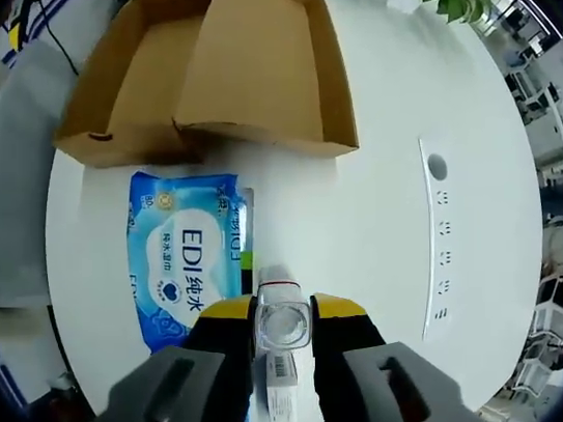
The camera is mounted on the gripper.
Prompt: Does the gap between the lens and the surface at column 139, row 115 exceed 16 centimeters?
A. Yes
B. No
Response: A

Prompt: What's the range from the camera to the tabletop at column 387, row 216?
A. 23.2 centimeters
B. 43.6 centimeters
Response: A

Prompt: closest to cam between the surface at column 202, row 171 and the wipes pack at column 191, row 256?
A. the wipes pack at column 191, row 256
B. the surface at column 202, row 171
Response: A

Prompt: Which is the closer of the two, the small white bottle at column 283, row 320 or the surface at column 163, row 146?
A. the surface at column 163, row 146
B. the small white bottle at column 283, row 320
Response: B

